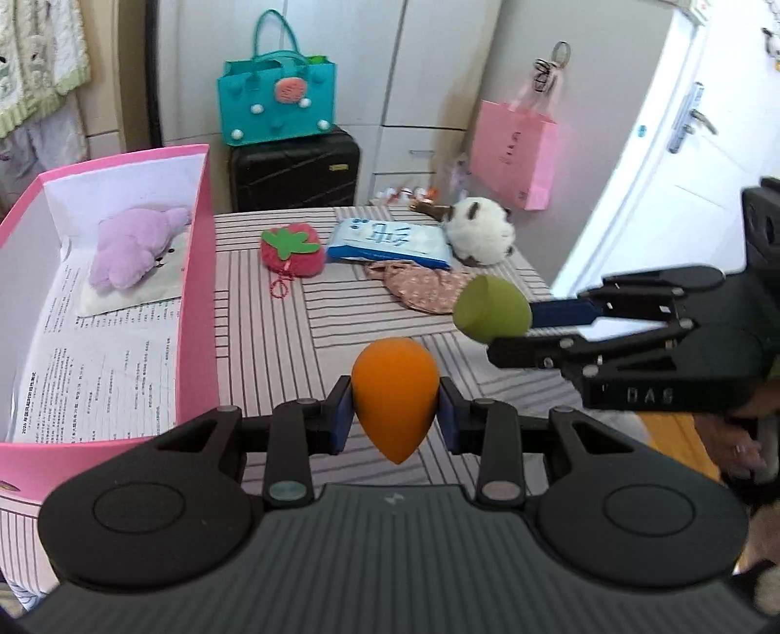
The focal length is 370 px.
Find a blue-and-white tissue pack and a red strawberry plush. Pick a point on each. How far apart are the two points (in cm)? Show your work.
Blue-and-white tissue pack: at (359, 238), depth ≈ 35.0 cm
Red strawberry plush: at (291, 249), depth ≈ 31.2 cm
Difference across the image ≈ 5.9 cm
Depth difference = 35.0 - 31.2 = 3.8 cm
Straight-line distance = sqrt(difference across the image^2 + depth difference^2) = sqrt(5.9^2 + 3.8^2) = 7.0 cm
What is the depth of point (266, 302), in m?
0.305
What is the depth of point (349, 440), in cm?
23.3
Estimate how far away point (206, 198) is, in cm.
26.8
